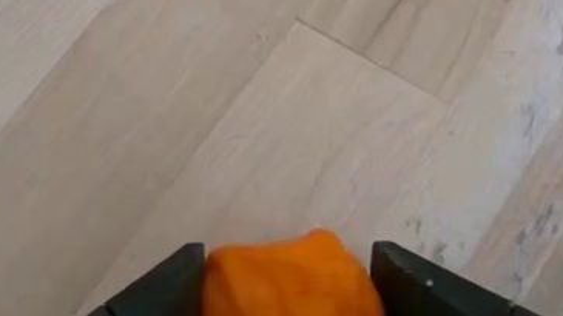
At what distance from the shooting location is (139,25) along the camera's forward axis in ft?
0.451

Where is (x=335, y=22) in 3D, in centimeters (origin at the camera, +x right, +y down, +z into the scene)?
(1.4, -3.7, 13.9)

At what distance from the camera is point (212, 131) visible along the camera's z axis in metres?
0.129

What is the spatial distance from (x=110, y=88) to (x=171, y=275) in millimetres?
68

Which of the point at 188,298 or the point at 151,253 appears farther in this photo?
the point at 151,253

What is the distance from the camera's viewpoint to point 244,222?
0.401ft

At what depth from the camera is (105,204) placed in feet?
0.402

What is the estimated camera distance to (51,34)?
0.447 ft

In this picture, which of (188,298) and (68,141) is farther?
(68,141)

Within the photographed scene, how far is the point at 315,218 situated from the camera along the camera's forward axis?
0.123 m

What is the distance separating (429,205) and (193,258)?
2.45 inches

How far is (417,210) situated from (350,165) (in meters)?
0.019

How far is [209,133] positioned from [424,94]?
5.7 cm

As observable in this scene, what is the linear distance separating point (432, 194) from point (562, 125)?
0.038m

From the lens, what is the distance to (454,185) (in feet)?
0.414

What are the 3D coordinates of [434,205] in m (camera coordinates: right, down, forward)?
(0.037, 0.012, 0.125)

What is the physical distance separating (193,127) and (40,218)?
45mm

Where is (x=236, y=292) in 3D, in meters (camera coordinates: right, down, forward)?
(-0.009, 0.025, 0.093)

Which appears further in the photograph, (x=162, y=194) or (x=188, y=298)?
(x=162, y=194)

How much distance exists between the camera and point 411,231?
123mm

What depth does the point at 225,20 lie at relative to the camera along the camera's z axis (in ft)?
0.455
